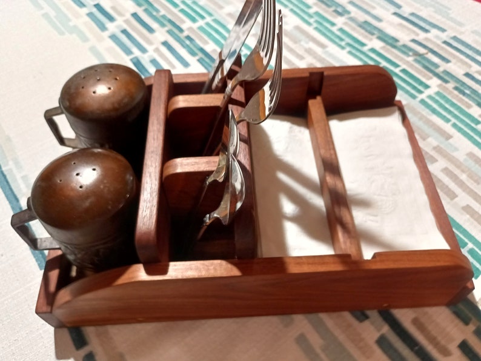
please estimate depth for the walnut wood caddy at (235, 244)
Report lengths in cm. 52.7cm or so.
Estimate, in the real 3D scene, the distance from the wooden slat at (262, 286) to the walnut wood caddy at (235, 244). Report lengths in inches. About 1.7in apart.
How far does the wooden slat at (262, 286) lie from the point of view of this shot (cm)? Around 54.3cm.
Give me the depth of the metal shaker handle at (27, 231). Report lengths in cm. That's 56.4cm.
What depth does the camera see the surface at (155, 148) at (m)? I'd say 0.560m.
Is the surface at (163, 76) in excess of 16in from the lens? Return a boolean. true
